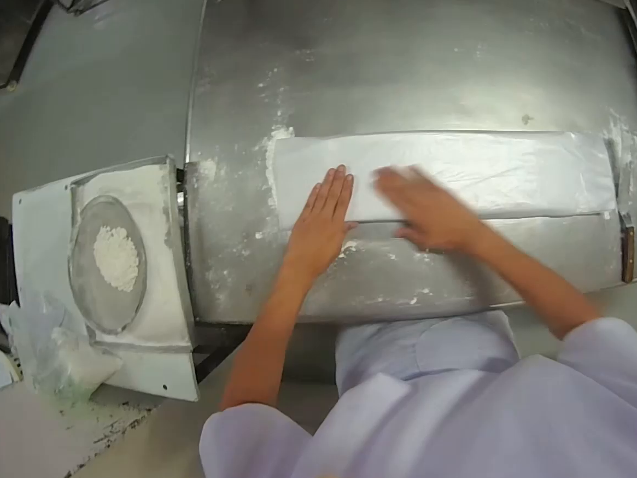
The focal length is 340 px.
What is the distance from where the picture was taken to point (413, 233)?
492 mm

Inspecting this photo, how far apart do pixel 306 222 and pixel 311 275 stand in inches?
3.20

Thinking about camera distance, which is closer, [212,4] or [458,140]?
[458,140]

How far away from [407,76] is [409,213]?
0.24 meters

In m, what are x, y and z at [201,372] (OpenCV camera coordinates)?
(-0.276, 0.306, 0.698)

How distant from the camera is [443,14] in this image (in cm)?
47.3

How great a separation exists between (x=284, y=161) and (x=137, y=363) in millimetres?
488

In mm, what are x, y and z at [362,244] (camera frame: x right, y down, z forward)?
(69, 8, 528)

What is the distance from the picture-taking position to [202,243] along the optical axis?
565 millimetres

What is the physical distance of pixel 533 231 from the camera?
0.49 metres

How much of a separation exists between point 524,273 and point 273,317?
337mm

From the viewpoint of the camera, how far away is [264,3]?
541 millimetres

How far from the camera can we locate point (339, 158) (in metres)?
0.52

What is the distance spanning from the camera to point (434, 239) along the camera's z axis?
477 mm

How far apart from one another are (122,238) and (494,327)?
68.9cm

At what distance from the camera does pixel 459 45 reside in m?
0.48

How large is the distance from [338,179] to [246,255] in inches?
7.80

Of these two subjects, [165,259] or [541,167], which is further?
[165,259]

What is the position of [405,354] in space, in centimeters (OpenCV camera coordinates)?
(12.7, 17.6, 47.4)

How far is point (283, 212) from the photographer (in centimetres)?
54.2

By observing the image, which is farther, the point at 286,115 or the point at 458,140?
the point at 286,115
